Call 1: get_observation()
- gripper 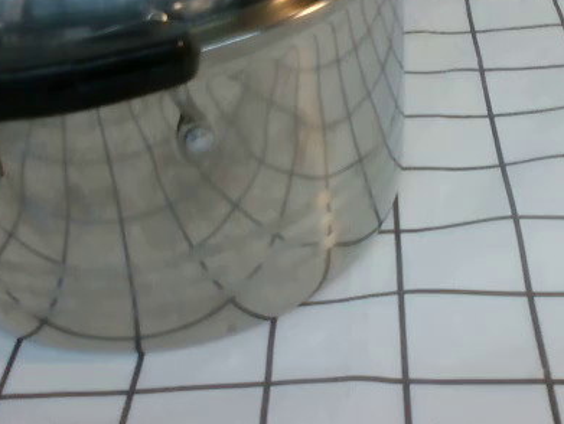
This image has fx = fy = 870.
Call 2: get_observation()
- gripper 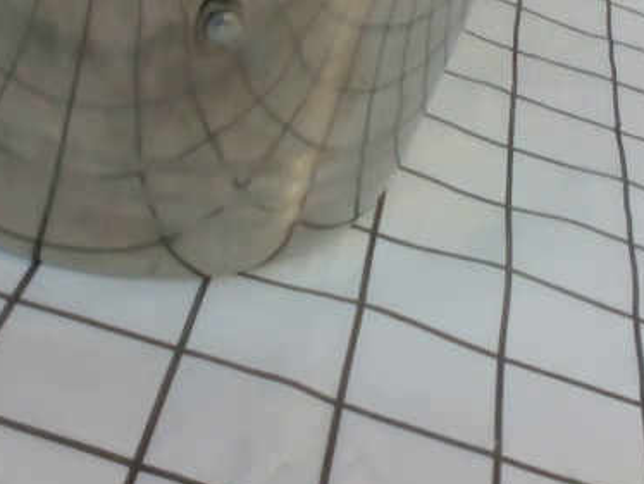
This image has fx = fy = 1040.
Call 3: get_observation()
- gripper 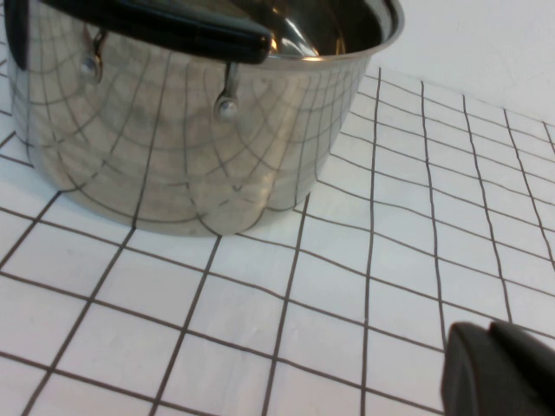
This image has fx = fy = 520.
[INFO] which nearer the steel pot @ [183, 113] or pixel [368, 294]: The steel pot @ [183, 113]
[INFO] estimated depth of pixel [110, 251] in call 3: 28.4 cm
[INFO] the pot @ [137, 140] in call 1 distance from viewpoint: 24.7 cm
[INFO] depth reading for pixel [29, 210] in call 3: 28.7 cm
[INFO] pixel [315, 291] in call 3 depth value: 30.7 cm
